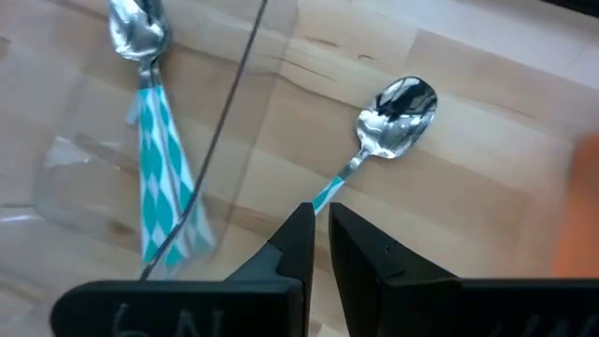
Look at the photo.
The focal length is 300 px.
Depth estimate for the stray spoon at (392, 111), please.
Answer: Somewhere near 0.197 meters.
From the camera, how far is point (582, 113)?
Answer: I'd say 0.207 meters.
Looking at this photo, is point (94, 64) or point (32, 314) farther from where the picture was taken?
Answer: Point (94, 64) is farther.
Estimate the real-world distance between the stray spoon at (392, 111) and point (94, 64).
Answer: I'd say 0.234 meters.
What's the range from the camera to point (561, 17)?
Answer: Point (561, 17) sits about 0.220 meters away.
